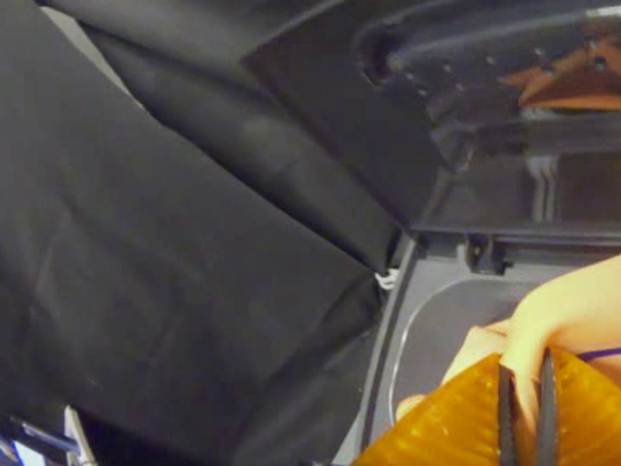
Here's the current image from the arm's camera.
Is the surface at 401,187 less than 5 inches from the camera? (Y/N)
N.

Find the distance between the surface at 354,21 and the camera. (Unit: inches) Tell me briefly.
About 7 inches from the camera.

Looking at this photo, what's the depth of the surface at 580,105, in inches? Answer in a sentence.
It's roughly 6 inches from the lens.

